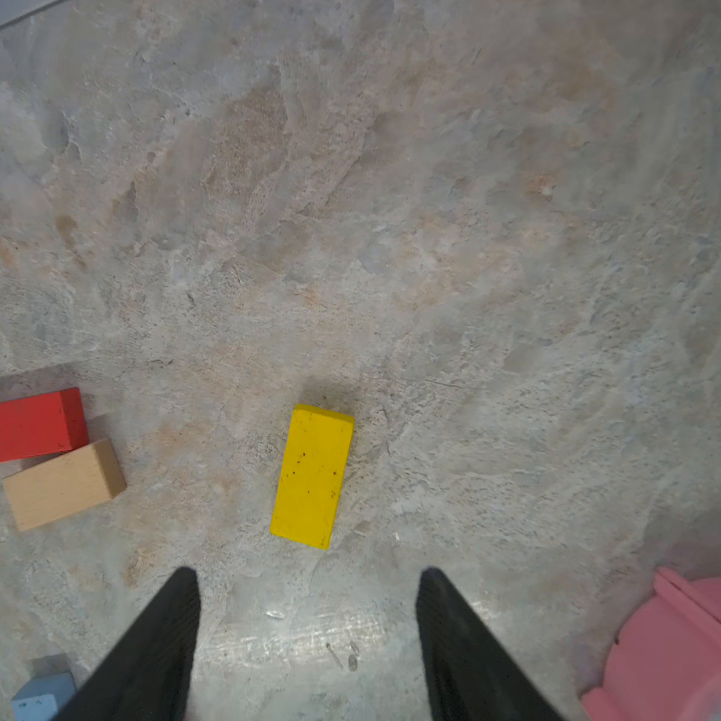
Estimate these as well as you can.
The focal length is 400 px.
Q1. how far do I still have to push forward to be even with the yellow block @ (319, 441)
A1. 0.095m

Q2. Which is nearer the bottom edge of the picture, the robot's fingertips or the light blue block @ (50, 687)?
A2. the light blue block @ (50, 687)

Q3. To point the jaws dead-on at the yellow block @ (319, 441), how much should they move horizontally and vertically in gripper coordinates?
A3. right: 0.002m / down: 0.031m

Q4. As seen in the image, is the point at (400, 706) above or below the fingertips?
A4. below

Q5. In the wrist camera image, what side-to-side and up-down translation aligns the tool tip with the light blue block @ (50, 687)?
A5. left: 0.149m / down: 0.169m

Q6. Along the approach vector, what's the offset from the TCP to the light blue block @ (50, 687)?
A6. 0.064m

